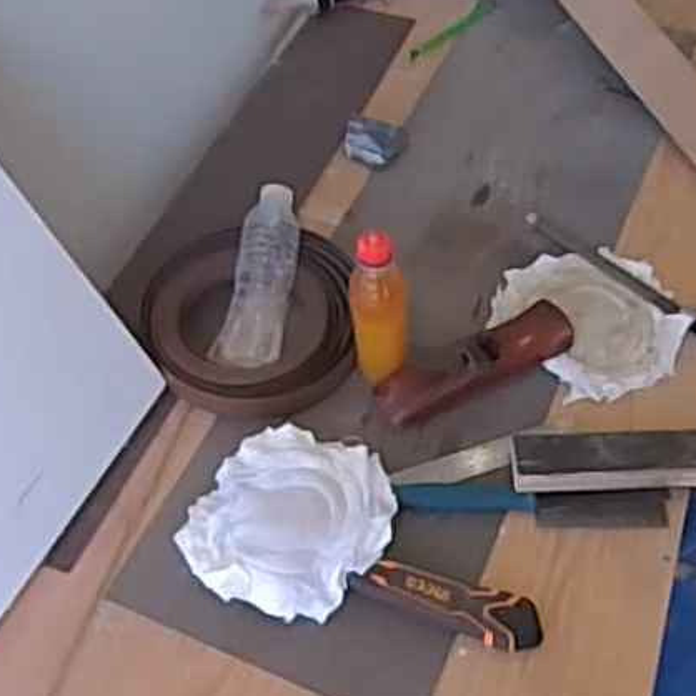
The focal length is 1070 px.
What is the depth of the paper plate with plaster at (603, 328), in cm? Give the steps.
Opposite edges: (497, 287), (669, 378)
Actual size ≈ 19.5 cm
Apparent size = √((669 - 497)² + (378 - 287)²) = 195 px
Distance = focal length · actual size / apparent size = 1070 · 19.5 / 195 = 107.0 cm
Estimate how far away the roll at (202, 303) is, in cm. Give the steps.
Opposite edges: (140, 325), (351, 325)
Actual size ≈ 20.8 cm
Apparent size = 351 - 140 = 211 px
Distance = focal length · actual size / apparent size = 1070 · 20.8 / 211 = 105.5 cm
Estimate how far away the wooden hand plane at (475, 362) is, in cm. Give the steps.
Opposite edges: (378, 405), (569, 320)
Actual size ≈ 20.0 cm
Apparent size = √((569 - 378)² + (405 - 320)²) = 209 px
Distance = focal length · actual size / apparent size = 1070 · 20.0 / 209 = 102.4 cm
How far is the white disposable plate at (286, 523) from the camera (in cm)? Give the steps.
Opposite edges: (363, 444), (245, 605)
Actual size ≈ 17.1 cm
Apparent size = √((363 - 245)² + (605 - 444)²) = 200 px
Distance = focal length · actual size / apparent size = 1070 · 17.1 / 200 = 91.5 cm
